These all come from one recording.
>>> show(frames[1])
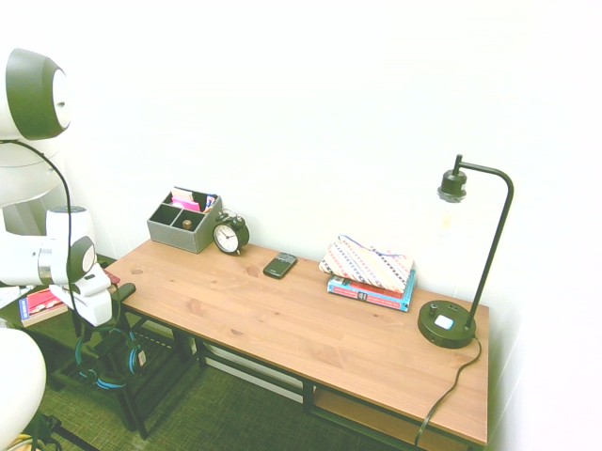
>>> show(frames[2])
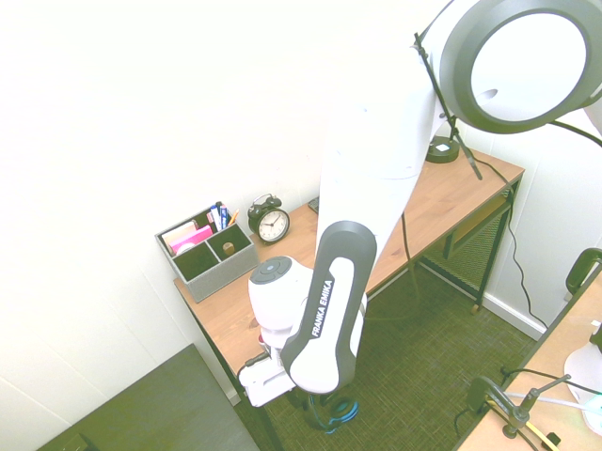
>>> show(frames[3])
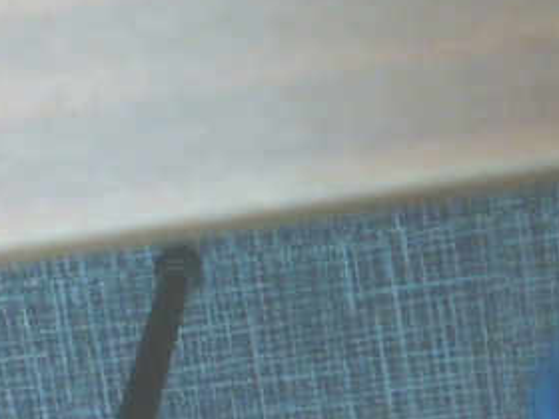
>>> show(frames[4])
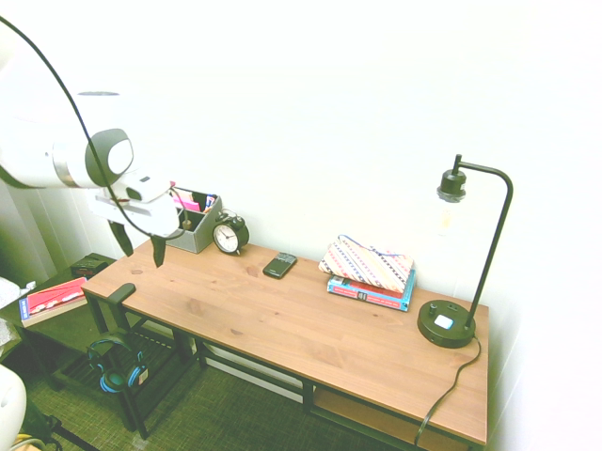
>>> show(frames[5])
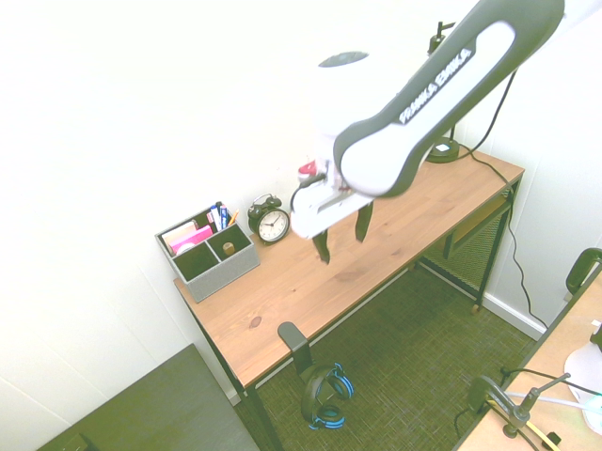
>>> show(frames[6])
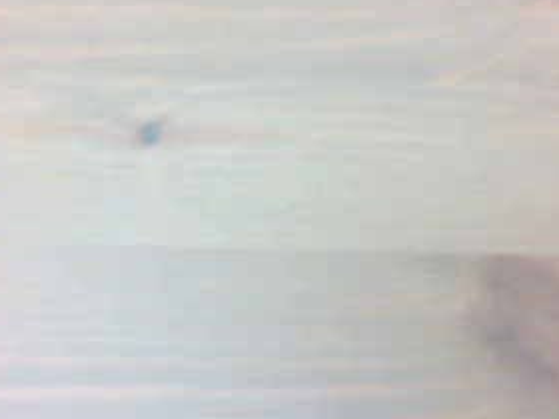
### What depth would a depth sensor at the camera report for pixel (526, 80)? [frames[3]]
~58 millimeters

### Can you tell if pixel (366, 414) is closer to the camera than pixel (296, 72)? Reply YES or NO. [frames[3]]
NO

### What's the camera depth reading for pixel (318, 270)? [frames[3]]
~812 millimeters

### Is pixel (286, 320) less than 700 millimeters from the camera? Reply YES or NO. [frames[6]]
YES

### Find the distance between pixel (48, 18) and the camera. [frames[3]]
~58 millimeters

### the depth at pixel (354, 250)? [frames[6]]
~307 millimeters

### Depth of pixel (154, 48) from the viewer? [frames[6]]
~312 millimeters

